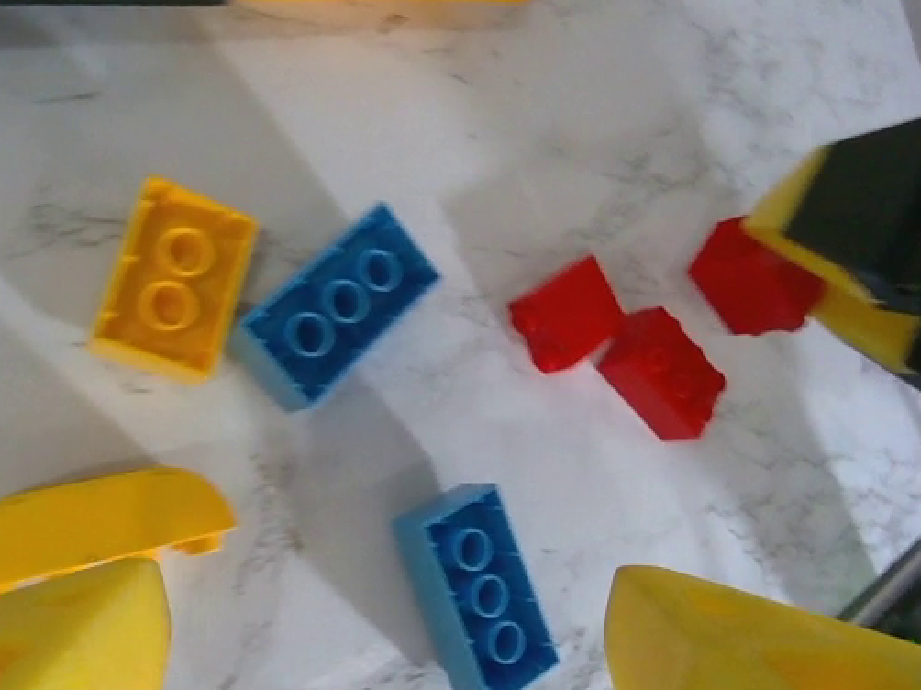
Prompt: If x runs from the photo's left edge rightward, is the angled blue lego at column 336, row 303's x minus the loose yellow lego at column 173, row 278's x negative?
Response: no

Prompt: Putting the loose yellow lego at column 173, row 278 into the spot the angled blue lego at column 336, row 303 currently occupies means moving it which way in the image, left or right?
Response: right

